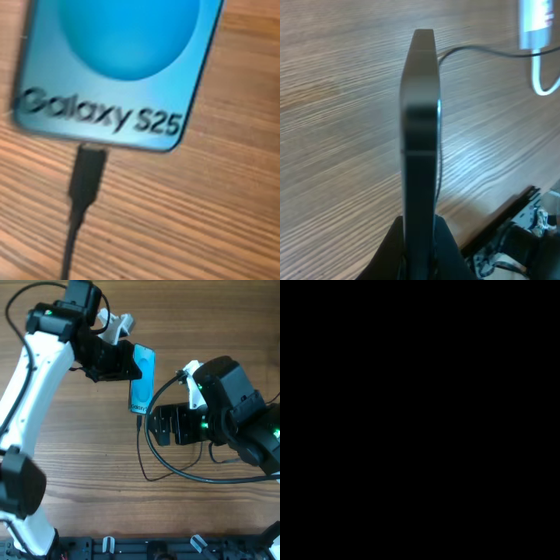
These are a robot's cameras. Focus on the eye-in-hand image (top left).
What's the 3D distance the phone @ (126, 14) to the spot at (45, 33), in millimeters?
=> 29 millimeters
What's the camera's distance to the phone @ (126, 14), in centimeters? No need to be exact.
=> 17 centimeters
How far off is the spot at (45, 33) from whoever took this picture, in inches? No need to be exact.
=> 6 inches
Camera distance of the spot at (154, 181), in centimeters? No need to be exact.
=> 36 centimeters
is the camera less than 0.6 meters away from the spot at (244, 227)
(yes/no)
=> yes
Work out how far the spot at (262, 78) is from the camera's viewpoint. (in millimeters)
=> 339 millimeters
